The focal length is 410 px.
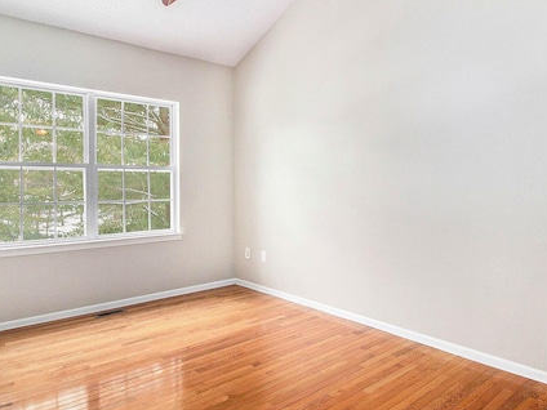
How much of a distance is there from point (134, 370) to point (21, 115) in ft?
8.11

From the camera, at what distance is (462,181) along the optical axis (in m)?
2.90

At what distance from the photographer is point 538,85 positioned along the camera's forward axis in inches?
97.8

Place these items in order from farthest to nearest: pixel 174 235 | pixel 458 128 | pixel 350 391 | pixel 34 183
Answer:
pixel 174 235 → pixel 34 183 → pixel 458 128 → pixel 350 391

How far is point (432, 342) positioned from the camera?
3.11 meters

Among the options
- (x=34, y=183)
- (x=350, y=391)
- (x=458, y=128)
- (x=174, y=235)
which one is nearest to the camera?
(x=350, y=391)

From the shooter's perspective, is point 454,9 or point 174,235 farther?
point 174,235

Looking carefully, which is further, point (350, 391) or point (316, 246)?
point (316, 246)

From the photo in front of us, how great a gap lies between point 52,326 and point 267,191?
241 cm

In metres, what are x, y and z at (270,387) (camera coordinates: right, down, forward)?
(-0.02, 1.10, 2.53)

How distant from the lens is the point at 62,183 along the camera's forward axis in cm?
393

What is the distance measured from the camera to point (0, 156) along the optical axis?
3584 mm

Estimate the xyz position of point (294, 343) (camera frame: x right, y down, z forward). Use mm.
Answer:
(169, 1070, 3204)

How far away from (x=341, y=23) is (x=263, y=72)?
1153 millimetres

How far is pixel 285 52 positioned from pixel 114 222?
8.23ft

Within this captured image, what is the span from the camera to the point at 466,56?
284 cm

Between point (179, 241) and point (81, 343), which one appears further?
point (179, 241)

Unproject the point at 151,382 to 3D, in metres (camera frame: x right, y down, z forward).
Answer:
(-0.76, 1.11, 2.63)

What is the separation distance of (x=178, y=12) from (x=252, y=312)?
2.95 metres

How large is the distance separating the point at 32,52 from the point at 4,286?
80.4 inches

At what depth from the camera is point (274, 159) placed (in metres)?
4.50

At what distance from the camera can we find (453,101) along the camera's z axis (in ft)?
9.59

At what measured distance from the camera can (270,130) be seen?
4.53 metres
